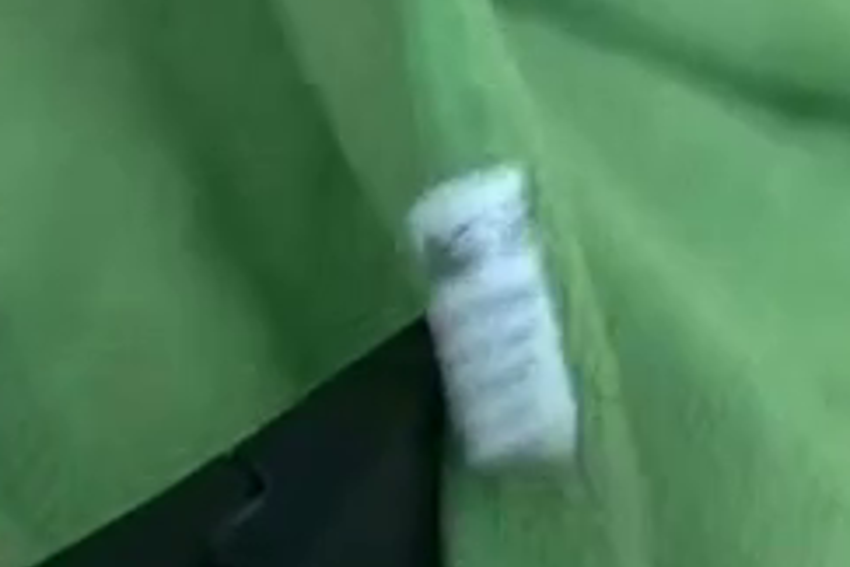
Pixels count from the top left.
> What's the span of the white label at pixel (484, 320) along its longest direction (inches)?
0.9 inches
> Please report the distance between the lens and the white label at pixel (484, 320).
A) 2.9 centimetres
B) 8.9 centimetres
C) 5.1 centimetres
B
